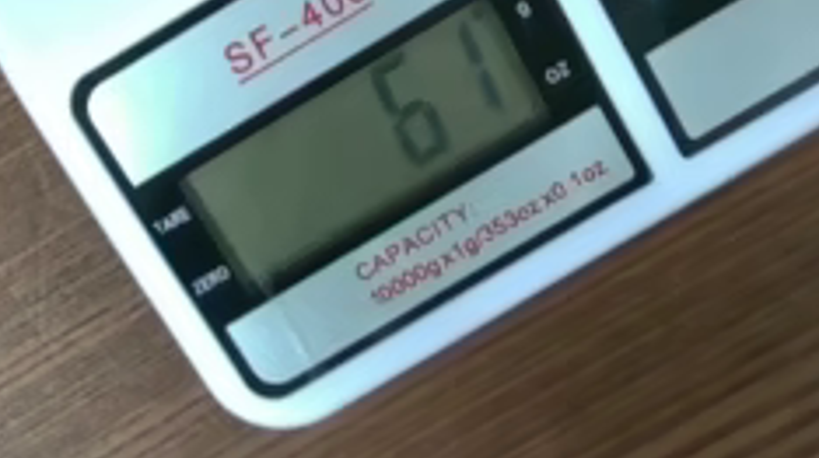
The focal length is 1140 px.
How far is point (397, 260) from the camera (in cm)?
16.8
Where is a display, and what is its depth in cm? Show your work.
Location: (439, 99)
Endpoints: (218, 238), (515, 53)
Span in pixels = sqrt((515 - 218)^2 + (238 - 53)^2) = 350 px
Physical span: about 5.0 cm
Distance = focal length * physical span / span in pixels = 1140 * 5.0 / 350 = 16.3 cm
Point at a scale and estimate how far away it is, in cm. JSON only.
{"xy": [418, 8], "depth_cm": 16.1}
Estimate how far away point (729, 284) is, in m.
0.18
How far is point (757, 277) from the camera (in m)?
0.18
